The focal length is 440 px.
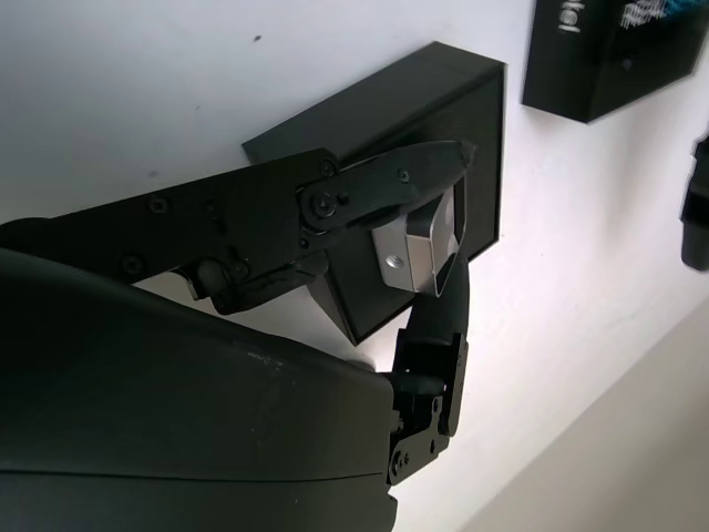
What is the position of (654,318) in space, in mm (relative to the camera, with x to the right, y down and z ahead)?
(303, 54, 451)

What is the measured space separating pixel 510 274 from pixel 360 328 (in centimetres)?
14.7

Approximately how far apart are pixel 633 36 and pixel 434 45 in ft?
0.28

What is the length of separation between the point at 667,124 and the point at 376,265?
0.27 m

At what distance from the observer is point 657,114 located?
28.4cm

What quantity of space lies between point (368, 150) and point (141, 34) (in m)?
0.07

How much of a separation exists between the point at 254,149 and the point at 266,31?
0.04 meters

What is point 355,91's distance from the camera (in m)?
0.15

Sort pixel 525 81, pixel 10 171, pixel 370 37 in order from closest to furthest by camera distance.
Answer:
pixel 10 171 < pixel 370 37 < pixel 525 81

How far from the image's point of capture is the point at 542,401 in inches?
15.35

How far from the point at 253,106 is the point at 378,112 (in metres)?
0.04

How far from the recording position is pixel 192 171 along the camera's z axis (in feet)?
0.47

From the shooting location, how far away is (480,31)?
0.591 feet

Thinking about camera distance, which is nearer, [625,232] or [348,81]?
[348,81]

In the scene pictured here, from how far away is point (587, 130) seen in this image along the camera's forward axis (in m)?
0.25

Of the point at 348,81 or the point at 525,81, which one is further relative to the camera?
the point at 525,81

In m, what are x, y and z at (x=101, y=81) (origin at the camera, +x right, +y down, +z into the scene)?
(-0.073, -0.052, 0.120)

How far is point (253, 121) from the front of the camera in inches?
5.77

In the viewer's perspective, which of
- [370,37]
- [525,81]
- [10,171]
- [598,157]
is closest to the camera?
[10,171]

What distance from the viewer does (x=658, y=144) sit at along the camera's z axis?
0.30 meters

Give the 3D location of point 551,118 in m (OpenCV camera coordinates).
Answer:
(0.098, -0.078, 0.227)

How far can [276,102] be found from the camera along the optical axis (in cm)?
14.8

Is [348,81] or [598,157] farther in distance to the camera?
[598,157]
